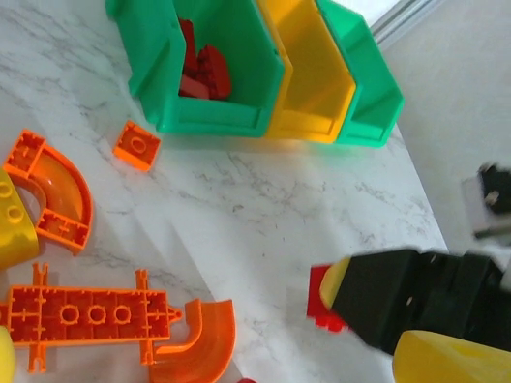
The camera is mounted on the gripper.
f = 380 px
[request] Seen in this image, does the gripper lie left or right of the small orange square?
[reply] right
[request] Horizontally in the image, which side of the yellow bin at (318, 86) is the gripper on?
[reply] left
[request] In the image, should the small orange square move up or down to reach the yellow bin at (318, 86)?
[reply] up
[request] Would the fingertips overshoot the small orange square if the gripper advanced 40 centimeters?
[reply] yes
